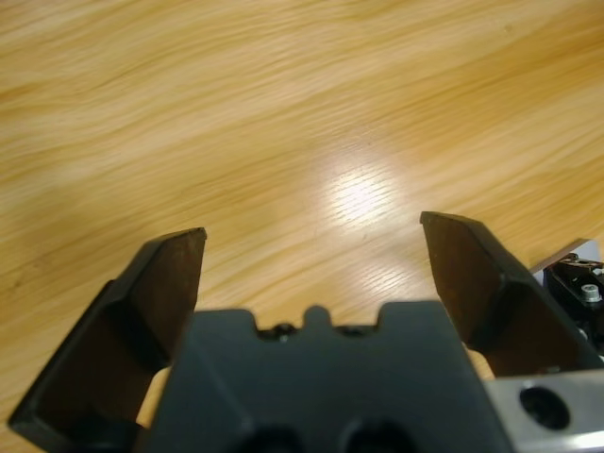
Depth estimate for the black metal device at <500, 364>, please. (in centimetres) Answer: 7.8 cm
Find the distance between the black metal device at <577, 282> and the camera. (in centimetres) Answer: 25.0 cm
